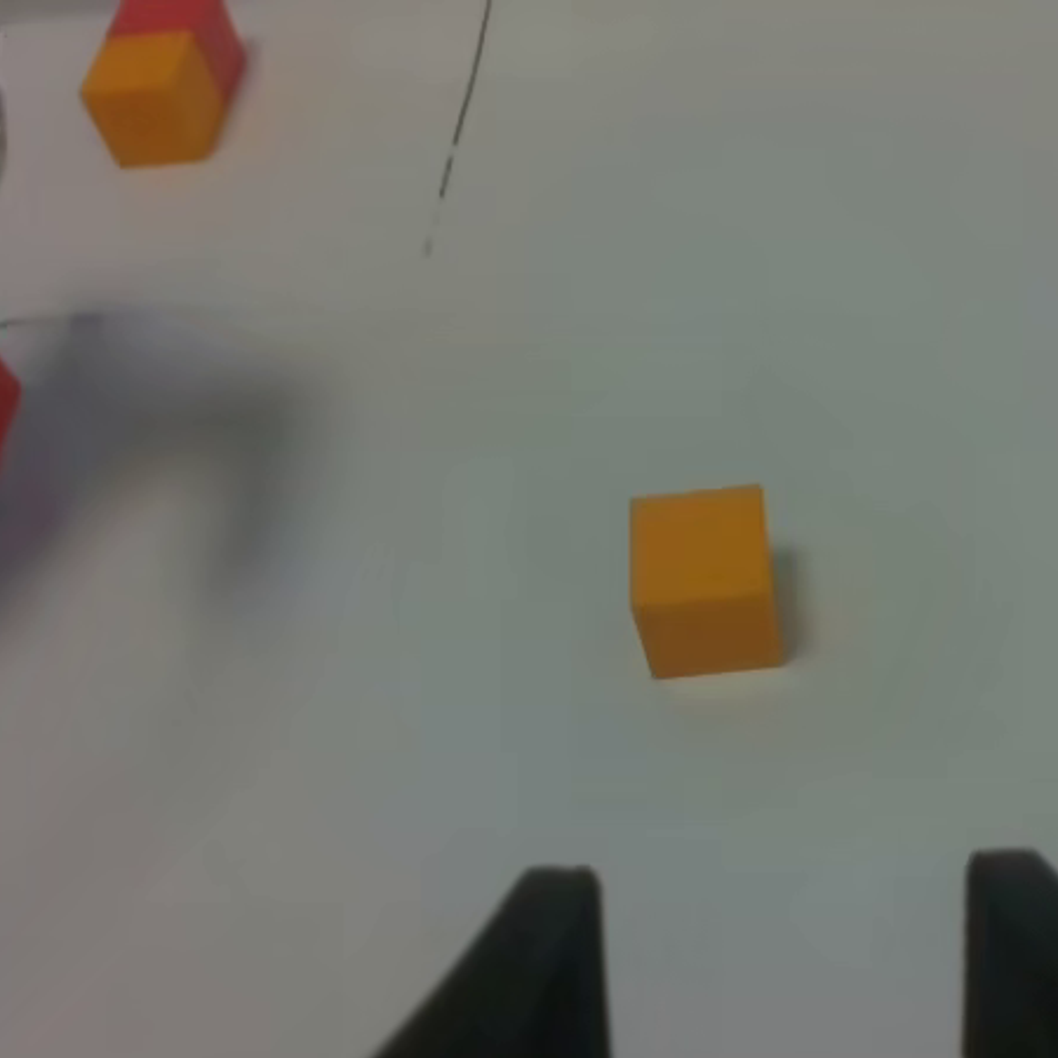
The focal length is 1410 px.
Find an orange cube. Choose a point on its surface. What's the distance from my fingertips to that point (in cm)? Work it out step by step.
Where the fingertips would meet: pixel (771, 936), depth ≈ 12.0 cm
Orange cube: pixel (704, 581), depth ≈ 39.0 cm
Ahead = object depth - fingertip depth = 39.0 - 12.0 = 27.0 cm
Right of the fingertips ≈ -0.8 cm
Down from the fingertips ≈ -2.8 cm
Total distance = √(ahead² + right² + down²) = √(27.0² + (-0.8)² + (-2.8)²) = 27.2 cm
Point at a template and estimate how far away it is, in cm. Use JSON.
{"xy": [165, 81], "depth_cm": 58.9}
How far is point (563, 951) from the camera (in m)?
0.100
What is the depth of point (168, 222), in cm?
59.5
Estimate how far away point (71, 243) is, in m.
0.593
